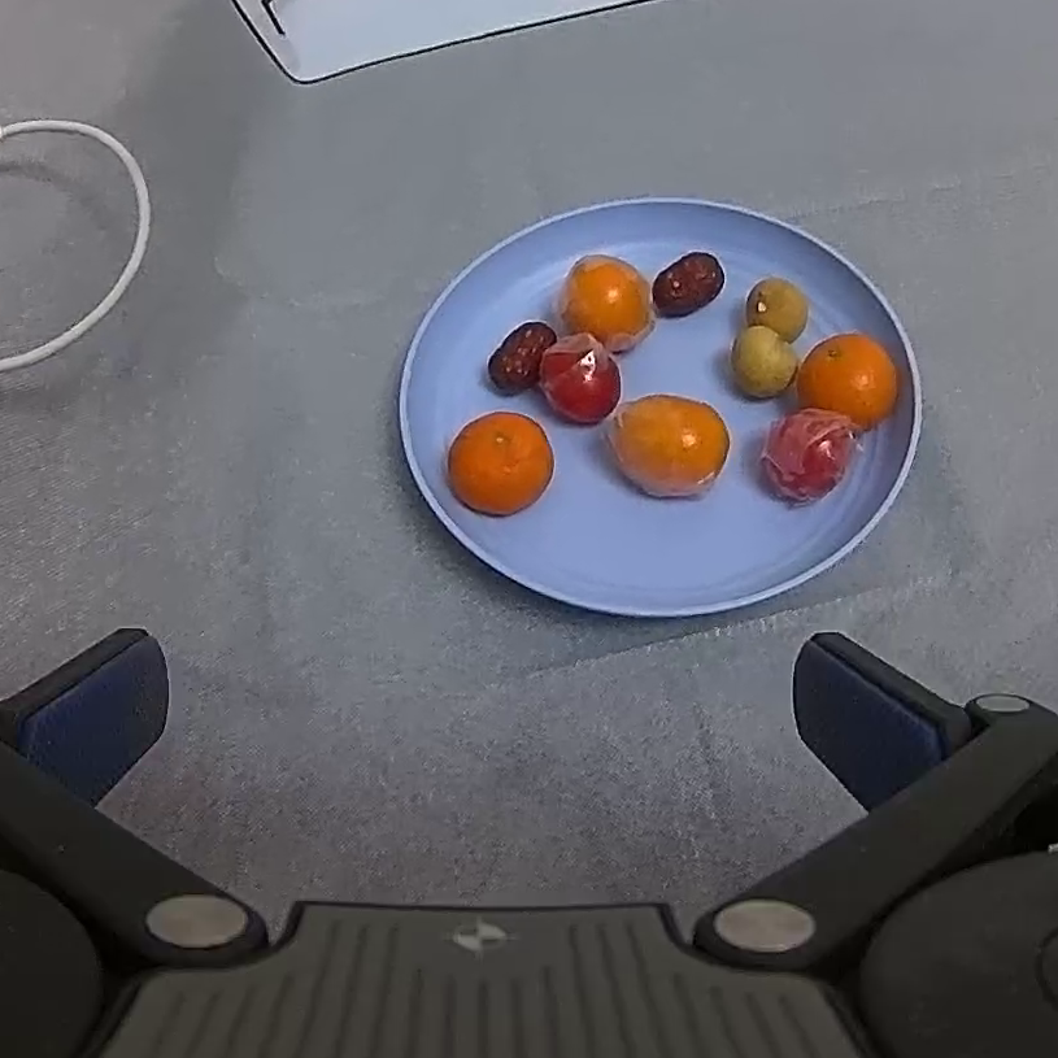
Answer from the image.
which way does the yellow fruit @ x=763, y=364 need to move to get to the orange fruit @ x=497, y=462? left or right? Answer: Left.
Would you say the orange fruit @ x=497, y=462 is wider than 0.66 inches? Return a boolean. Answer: True
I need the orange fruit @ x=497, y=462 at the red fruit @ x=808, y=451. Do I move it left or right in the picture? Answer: Right.
